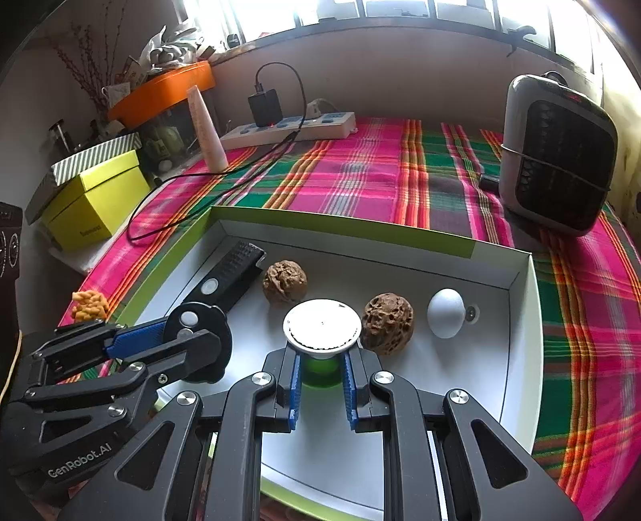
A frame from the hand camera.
1. If the camera image is displayed rotated a half-turn, which side, left or right, would the brown walnut be on relative to the darker pitted nut seen at (388, 323)?
right
2. If the box drawn around the darker pitted nut seen at (388, 323) is expanded until it covers the brown walnut too, which vertical edge of the box stays where it was, the right or left one?
right
